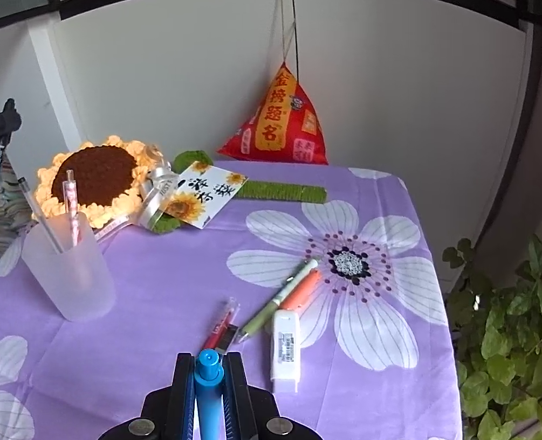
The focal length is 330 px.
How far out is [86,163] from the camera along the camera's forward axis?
405 millimetres

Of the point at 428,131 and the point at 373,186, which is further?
the point at 428,131

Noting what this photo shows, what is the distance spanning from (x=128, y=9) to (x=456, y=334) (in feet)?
3.037

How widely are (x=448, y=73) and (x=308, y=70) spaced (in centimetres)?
30.5

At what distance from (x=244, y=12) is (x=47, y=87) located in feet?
1.516

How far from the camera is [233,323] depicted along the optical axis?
0.990ft

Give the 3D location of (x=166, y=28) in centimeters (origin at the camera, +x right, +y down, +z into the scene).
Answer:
(-19.0, -40.7, 58.4)

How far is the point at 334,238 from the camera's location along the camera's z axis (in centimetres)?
40.1

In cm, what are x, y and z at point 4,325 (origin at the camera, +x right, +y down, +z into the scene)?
(-30.8, 11.3, 28.1)

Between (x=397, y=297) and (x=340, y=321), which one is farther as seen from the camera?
(x=397, y=297)

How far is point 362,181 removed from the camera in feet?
1.643

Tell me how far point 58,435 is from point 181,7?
717 mm

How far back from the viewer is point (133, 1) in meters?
0.541

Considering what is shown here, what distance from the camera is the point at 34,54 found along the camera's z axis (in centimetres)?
53.6

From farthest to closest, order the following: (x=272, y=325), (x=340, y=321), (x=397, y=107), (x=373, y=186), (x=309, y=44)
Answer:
(x=397, y=107) > (x=309, y=44) > (x=373, y=186) > (x=340, y=321) > (x=272, y=325)

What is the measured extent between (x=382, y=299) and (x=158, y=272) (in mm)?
245

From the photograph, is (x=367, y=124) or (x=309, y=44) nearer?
(x=309, y=44)

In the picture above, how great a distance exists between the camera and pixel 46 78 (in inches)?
23.08

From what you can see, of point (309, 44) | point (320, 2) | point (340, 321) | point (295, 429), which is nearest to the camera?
point (295, 429)

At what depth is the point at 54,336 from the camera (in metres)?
0.276

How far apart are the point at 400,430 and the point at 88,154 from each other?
1.627 ft

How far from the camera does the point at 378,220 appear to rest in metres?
0.427

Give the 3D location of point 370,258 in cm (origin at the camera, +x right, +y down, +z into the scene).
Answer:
(11.7, 4.1, 37.5)
